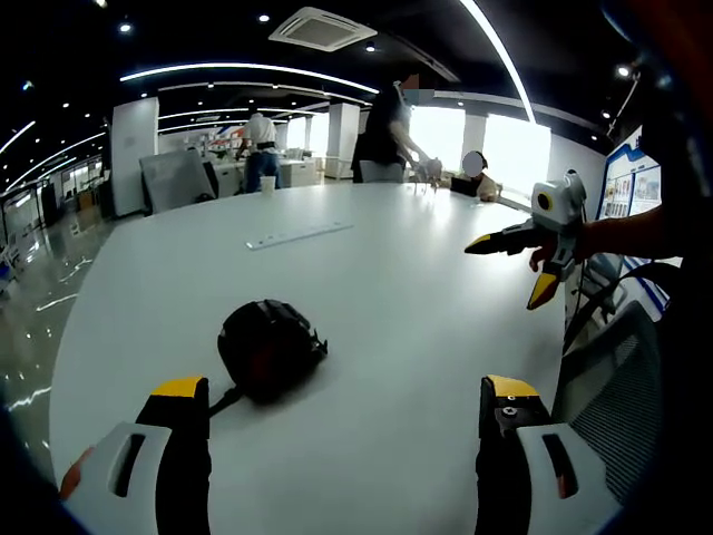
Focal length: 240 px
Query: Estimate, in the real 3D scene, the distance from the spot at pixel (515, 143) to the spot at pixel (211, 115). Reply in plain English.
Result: As the crow flies, the spot at pixel (515, 143) to the spot at pixel (211, 115) is 7.2 m.
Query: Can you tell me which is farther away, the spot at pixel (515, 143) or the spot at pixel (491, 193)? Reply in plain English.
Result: Of the spot at pixel (515, 143) and the spot at pixel (491, 193), the one farther from the camera is the spot at pixel (515, 143).
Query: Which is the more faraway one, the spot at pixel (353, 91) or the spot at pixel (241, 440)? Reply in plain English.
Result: Of the spot at pixel (353, 91) and the spot at pixel (241, 440), the one farther from the camera is the spot at pixel (353, 91).
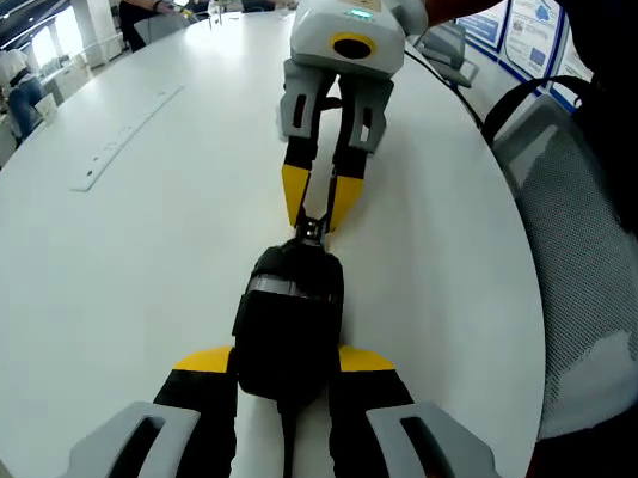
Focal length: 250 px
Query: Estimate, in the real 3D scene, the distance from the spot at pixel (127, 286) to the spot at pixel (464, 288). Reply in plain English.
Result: As the crow flies, the spot at pixel (127, 286) to the spot at pixel (464, 288) is 0.3 m.
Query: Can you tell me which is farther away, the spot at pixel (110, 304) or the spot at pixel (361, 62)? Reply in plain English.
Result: Of the spot at pixel (110, 304) and the spot at pixel (361, 62), the one farther from the camera is the spot at pixel (110, 304).
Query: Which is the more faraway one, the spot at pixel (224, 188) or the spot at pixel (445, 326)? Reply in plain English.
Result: Of the spot at pixel (224, 188) and the spot at pixel (445, 326), the one farther from the camera is the spot at pixel (224, 188).
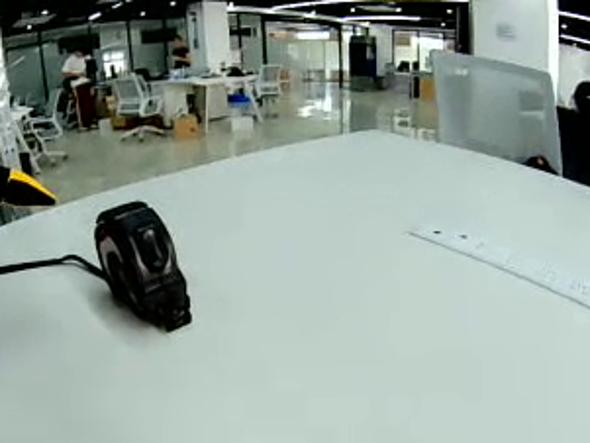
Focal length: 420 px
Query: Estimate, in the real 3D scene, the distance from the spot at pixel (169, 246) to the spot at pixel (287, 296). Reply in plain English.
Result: As the crow flies, the spot at pixel (169, 246) to the spot at pixel (287, 296) is 0.1 m.
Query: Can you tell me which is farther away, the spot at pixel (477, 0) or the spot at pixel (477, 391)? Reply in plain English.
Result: Of the spot at pixel (477, 0) and the spot at pixel (477, 391), the one farther from the camera is the spot at pixel (477, 0).
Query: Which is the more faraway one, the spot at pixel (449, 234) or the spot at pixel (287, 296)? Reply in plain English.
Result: Of the spot at pixel (449, 234) and the spot at pixel (287, 296), the one farther from the camera is the spot at pixel (449, 234).
